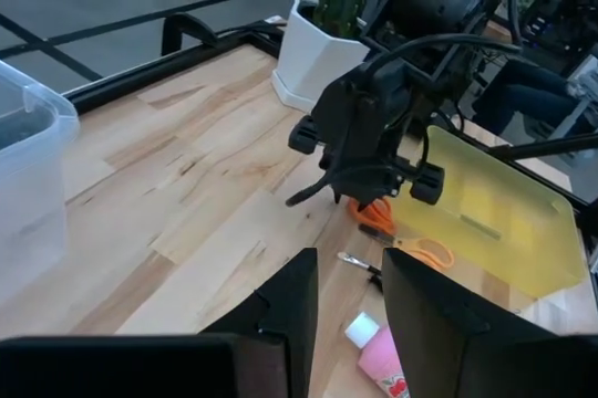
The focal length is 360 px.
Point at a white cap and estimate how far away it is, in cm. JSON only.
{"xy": [362, 327], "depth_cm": 33.3}
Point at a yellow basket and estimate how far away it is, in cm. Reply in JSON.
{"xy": [501, 219], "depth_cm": 58.3}
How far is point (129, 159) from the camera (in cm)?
41.6
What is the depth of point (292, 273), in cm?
8.4
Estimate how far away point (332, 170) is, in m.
0.345
